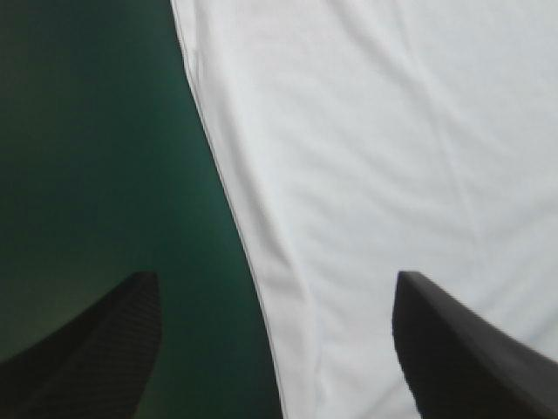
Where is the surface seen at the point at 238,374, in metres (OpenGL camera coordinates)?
(-0.022, -0.109, -0.253)

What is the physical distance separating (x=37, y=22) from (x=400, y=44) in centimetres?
23.8

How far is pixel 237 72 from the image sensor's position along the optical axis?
0.923ft

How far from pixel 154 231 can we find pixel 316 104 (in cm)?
13.0

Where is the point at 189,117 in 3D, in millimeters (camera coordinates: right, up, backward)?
(-55, 45, -277)

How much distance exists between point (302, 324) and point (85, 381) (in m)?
0.188

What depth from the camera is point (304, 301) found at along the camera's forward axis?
25.8 centimetres

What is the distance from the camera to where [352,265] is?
265mm

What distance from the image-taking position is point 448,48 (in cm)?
28.9

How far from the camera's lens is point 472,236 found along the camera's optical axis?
0.890ft

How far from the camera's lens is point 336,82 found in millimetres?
283

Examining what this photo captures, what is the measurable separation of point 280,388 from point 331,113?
170 mm

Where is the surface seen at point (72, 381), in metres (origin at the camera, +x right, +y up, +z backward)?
(-0.034, -0.032, -0.072)

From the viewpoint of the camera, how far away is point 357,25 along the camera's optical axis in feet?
0.950

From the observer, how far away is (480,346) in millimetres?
80

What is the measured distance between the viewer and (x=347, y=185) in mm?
273

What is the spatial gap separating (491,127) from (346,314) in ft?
0.501

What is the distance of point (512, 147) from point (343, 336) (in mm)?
161
